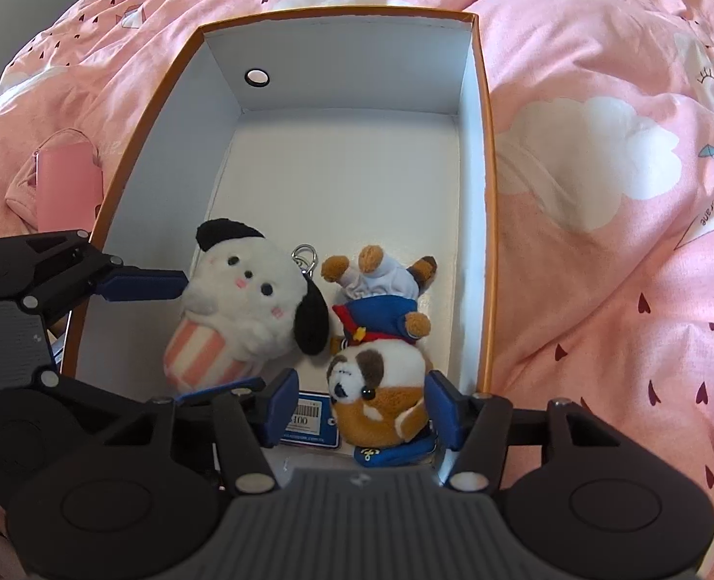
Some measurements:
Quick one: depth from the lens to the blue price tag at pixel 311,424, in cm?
23.7
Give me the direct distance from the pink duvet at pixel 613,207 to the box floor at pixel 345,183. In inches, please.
8.1
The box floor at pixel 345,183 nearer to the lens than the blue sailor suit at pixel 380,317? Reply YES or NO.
NO
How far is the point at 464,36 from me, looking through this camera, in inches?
8.2
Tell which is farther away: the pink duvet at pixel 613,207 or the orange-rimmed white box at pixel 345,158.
orange-rimmed white box
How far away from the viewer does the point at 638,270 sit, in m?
0.186
